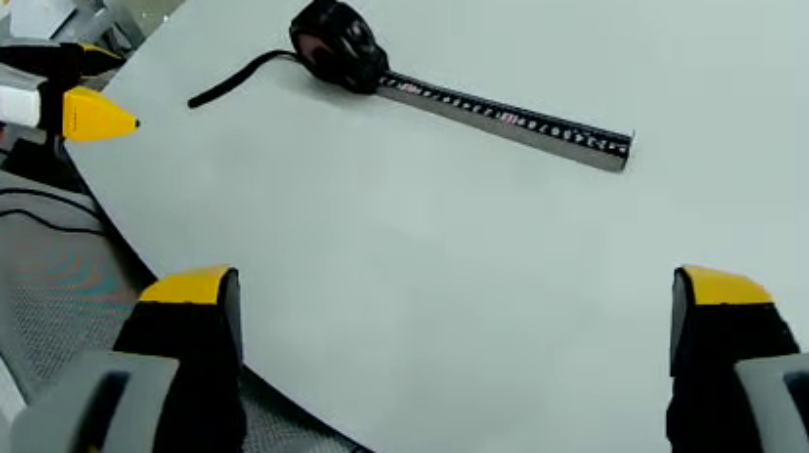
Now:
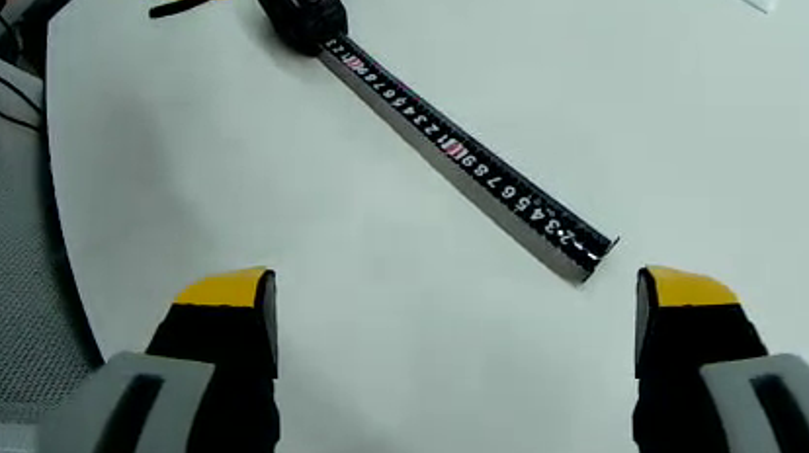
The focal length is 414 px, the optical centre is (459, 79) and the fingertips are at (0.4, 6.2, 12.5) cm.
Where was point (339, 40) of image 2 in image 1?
[387, 75]
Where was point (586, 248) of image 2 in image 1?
[617, 146]
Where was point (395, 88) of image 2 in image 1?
[448, 95]
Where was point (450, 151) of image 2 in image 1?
[507, 120]
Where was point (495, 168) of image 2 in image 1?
[540, 120]
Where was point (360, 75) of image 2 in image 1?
[419, 95]
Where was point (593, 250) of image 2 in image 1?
[622, 146]
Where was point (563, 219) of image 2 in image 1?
[596, 135]
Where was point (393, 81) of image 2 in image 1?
[444, 91]
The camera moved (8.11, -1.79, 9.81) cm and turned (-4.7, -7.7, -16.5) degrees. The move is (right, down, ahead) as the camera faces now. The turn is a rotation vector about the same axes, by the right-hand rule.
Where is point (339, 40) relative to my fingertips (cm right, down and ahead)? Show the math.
In image 1: (387, 75)
Lens distortion: small
With the camera's turn undone = (387, 75) rotated by (4.7, 7.7, 16.5) degrees = (451, 29)
Shift in x = 451 - 339 = 112 px
Pixels from centre = 451 - 459 = -8 px
Depth = (focal length × move right - pixels from centre × move ahead) / shift = (414 × 8.11 - (-8) × 9.81) / 112 = (3357.54 - (-78.48)) / 112 = 3436.02 / 112 = 30.7 cm
Right of the camera ≈ -9.2 cm
Down from the camera ≈ -3.1 cm
From the fingertips = (right, down, depth) - fingertips = (-9.2, -3.1, 30.7) - (0.4, 6.2, 12.5) = (-9.6, -9.3, 18.2) cm
Would the fingertips close on that exact spot? no
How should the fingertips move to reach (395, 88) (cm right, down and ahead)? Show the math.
In image 1: (448, 95)
Lens distortion: small
With the camera's turn undone = (448, 95) rotated by (4.7, 7.7, 16.5) degrees = (504, 66)
Shift in x = 504 - 395 = 109 px
Pixels from centre = 504 - 459 = 45 px
Depth = (focal length × move right - pixels from centre × move ahead) / shift = (414 × 8.11 - 45 × 9.81) / 109 = (3357.54 - 441.45) / 109 = 2916.09 / 109 = 26.8 cm
Right of the camera = (x - centre x) × depth / focal length = (395 - 459) × 26.8 / 414 = -4.1 cm
Down from the camera = (y - centre y) × depth / focal length = (88 - 79) × 26.8 / 414 = 0.6 cm
From the fingertips = (right, down, depth) - fingertips = (-4.1, 0.6, 26.8) - (0.4, 6.2, 12.5) = (-4.5, -5.6, 14.3) cm
Would the fingertips close on that exact spot? no
